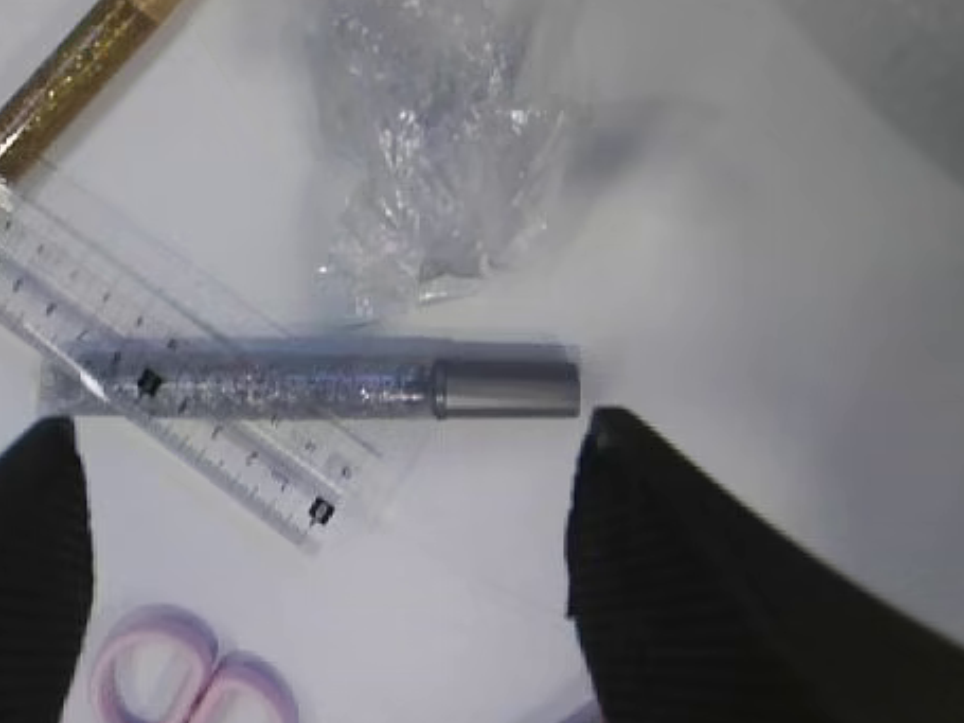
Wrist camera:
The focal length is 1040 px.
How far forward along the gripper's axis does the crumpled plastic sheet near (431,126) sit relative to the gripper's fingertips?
13.4cm

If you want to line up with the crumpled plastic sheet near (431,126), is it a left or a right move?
right

